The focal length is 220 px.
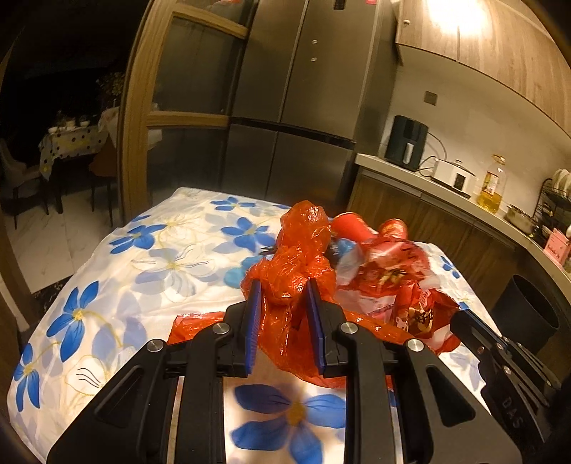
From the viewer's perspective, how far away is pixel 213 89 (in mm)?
1029

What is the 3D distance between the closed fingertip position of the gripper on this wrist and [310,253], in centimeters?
2.8

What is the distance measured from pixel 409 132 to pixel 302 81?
0.666m

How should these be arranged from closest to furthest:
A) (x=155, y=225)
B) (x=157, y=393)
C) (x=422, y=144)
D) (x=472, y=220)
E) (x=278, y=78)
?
(x=157, y=393) → (x=155, y=225) → (x=472, y=220) → (x=278, y=78) → (x=422, y=144)

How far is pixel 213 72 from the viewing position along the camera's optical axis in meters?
0.960

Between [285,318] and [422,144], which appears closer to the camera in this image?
[285,318]

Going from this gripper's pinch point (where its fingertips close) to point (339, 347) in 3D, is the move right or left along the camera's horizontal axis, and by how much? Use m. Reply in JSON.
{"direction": "right", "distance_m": 0.020}

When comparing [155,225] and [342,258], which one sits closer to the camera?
[342,258]

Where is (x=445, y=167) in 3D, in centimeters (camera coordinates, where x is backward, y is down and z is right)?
(-91.3, -35.2, 86.6)

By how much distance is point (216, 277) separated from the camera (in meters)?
0.256

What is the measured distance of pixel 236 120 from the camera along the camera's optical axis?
109.8 centimetres

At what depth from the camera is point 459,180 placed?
858 mm

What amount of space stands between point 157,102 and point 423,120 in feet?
5.093

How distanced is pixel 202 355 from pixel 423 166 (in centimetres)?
146.8

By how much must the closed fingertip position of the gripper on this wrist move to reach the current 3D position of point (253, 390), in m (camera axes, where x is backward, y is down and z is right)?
(-0.013, 0.092, -0.024)

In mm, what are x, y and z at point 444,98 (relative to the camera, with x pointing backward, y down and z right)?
(-959, -891, 1060)

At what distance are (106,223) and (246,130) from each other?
127.6cm

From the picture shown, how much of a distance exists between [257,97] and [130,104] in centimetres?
63.0

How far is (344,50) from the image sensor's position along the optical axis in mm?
665

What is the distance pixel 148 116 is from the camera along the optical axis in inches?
29.58

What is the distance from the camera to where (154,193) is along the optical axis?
101.4 cm

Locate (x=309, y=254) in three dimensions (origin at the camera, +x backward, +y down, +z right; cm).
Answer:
(-13.5, 1.3, 1.6)

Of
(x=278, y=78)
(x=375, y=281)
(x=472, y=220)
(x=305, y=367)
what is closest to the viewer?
(x=305, y=367)

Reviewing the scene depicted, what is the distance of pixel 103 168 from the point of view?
1.126m

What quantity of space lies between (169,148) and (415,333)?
3.989 ft

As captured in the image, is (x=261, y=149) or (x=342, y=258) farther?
(x=261, y=149)

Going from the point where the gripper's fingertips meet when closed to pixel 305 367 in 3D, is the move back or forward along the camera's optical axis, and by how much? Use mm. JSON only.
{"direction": "back", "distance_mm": 35}
